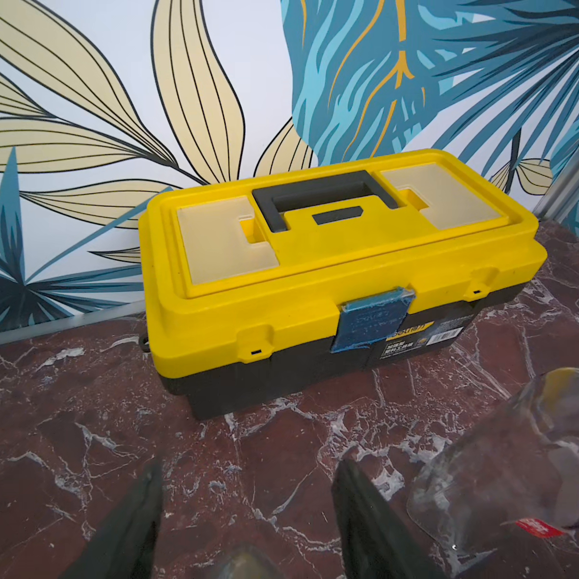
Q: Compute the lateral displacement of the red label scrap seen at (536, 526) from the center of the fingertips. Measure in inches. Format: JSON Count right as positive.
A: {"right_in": 6.7}
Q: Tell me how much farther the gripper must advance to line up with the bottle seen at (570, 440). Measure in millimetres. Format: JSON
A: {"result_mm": 50}
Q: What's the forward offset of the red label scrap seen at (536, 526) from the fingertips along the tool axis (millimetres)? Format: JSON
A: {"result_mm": 50}
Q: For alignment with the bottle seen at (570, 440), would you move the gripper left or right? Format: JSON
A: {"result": "right"}
